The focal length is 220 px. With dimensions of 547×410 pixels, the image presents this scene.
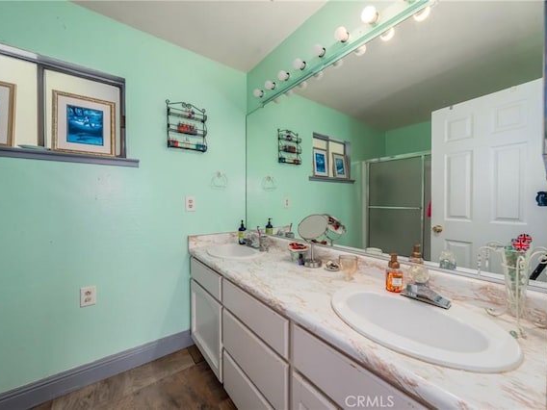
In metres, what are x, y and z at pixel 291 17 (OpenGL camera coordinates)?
(0.11, 1.21, -1.44)

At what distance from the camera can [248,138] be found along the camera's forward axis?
2021 mm

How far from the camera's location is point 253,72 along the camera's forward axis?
1.94 metres

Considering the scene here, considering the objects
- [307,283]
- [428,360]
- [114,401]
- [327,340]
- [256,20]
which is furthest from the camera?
[256,20]

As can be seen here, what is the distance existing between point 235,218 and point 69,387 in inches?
58.1

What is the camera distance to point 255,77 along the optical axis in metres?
1.92

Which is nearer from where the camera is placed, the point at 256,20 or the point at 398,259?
the point at 398,259

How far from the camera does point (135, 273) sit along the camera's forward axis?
1491mm

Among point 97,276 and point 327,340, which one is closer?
point 327,340

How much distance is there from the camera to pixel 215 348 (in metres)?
1.32

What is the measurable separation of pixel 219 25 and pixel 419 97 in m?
1.33

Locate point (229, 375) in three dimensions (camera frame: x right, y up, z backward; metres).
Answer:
(-0.24, -0.90, -1.16)

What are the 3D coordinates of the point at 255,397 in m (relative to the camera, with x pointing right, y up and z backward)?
(-0.08, -0.84, -0.96)

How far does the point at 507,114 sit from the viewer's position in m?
0.82

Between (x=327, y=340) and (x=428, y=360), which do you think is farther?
(x=327, y=340)

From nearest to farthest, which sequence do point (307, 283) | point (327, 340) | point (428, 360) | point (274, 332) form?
point (428, 360) → point (327, 340) → point (274, 332) → point (307, 283)

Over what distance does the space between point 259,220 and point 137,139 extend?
3.63 feet

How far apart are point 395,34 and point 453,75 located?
0.35 meters

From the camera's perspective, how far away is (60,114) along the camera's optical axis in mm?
1270

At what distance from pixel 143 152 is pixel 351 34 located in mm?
1465

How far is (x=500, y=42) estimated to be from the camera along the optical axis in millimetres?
859

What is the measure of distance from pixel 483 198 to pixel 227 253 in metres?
1.52

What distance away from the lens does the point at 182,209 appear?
1.68 meters
